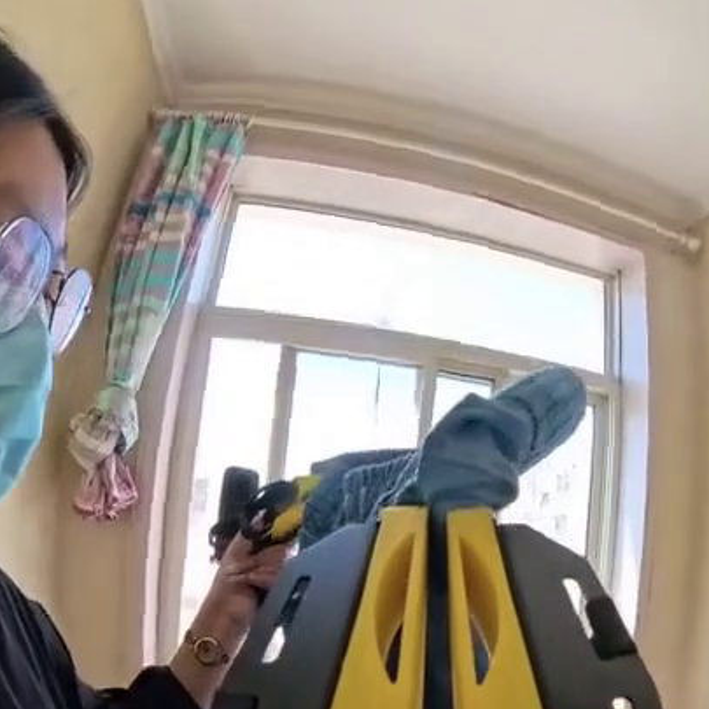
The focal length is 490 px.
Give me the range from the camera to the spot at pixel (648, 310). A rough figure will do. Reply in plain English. Estimated at 2.1 meters.
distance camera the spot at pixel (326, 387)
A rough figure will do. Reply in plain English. Around 2.1 meters.
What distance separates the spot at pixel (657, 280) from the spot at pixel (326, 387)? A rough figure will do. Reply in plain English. My estimate is 1.7 meters.
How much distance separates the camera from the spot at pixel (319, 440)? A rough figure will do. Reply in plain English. Roughly 2.0 meters.
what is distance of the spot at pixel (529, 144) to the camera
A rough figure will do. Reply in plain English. That's 2.1 meters.
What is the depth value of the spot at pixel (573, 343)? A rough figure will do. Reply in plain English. Its depth is about 2.3 meters.
